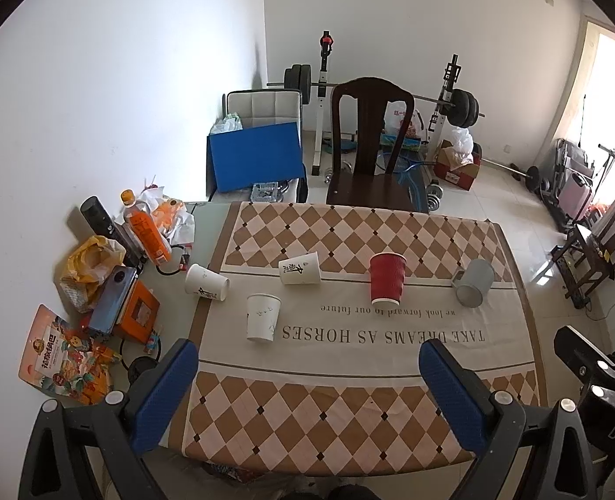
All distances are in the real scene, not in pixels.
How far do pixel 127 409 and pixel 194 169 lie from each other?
1.156 m

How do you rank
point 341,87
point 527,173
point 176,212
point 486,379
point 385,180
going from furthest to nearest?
point 527,173 → point 385,180 → point 341,87 → point 176,212 → point 486,379

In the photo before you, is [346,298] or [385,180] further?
[385,180]

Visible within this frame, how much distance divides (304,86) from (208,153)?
38.20 inches

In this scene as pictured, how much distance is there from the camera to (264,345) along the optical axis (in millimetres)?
533

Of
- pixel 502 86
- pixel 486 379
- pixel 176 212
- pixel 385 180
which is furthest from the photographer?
pixel 502 86

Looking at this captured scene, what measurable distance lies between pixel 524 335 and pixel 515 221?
187.3 cm

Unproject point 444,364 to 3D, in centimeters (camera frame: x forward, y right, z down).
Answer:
(9.0, 5.5, 4.5)

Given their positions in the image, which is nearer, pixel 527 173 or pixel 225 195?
pixel 225 195

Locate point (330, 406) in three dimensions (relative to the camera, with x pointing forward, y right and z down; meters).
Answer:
(0.456, 0.045, 0.299)

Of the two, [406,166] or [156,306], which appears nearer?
[156,306]

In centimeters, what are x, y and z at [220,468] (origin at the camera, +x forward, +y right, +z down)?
(55.4, -25.0, 62.4)

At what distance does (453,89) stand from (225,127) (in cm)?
175.9

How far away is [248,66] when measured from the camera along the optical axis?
1.500 meters

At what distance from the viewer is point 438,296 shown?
60.6 cm

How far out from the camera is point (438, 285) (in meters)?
0.625

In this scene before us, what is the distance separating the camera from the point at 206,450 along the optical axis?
38.6 cm

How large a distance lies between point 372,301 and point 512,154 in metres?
2.933

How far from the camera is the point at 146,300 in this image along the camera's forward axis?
0.526 metres

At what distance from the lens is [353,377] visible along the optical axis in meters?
0.493

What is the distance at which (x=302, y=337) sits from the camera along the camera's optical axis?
0.547m

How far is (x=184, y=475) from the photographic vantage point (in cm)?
52.3

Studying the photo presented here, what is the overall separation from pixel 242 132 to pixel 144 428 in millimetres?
1297
